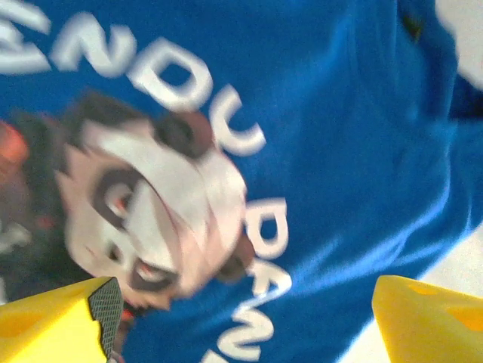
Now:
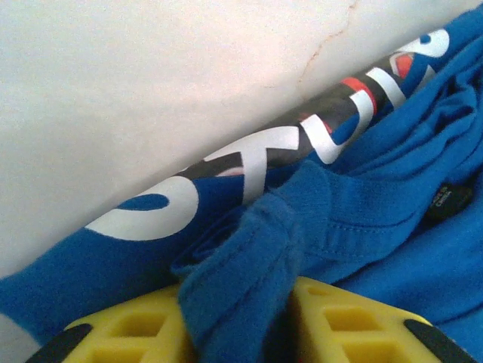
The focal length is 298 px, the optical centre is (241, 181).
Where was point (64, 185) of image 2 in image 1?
out of view
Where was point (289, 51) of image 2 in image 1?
out of view
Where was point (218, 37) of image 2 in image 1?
out of view
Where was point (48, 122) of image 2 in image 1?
out of view
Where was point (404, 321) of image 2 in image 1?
on the gripper
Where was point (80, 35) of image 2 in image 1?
out of view
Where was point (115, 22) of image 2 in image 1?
out of view
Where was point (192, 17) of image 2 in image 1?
out of view
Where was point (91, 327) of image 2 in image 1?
on the gripper
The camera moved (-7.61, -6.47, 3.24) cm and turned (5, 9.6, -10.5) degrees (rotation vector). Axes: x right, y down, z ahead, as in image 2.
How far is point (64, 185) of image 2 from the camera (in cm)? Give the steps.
In image 1: out of view, so can't triangulate
Depth by eye ≈ 7.3 cm
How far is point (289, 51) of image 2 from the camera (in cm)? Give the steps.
In image 1: out of view, so can't triangulate
Depth by eye ≈ 10.8 cm
